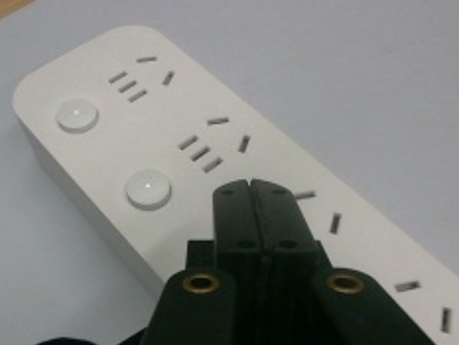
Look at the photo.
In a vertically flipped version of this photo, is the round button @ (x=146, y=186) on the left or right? left
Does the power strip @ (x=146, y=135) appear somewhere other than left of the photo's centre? no
